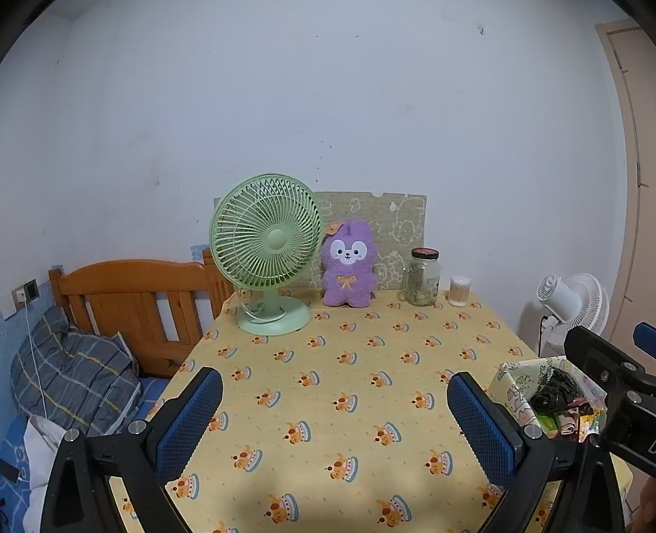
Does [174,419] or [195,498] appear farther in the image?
[195,498]

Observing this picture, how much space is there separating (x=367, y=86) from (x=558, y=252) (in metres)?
0.853

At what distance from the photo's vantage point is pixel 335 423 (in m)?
0.320

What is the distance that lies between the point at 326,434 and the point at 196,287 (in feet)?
2.015

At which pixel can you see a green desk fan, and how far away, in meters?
(266,253), 0.456 meters

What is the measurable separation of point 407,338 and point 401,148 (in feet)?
1.606

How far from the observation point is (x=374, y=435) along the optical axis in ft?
0.967

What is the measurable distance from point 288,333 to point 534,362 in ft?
1.507

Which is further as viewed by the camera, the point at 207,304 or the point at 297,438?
the point at 207,304

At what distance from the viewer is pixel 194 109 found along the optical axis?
0.621 m

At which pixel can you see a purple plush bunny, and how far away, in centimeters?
[346,264], 65.6 centimeters

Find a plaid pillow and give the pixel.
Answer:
[72, 377]

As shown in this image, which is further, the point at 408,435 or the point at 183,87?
the point at 183,87

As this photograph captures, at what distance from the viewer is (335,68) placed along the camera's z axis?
0.597m

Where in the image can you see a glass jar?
(423, 277)

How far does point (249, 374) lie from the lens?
42.1cm

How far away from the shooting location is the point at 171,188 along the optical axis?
27.03 inches

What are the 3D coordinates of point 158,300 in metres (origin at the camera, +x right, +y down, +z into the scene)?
(-0.567, 0.099, 0.779)

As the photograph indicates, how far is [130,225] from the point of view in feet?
2.336

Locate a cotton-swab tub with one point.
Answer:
[459, 291]

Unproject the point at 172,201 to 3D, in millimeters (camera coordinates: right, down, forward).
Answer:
(-460, -202, 697)

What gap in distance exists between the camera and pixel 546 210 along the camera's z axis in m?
0.689
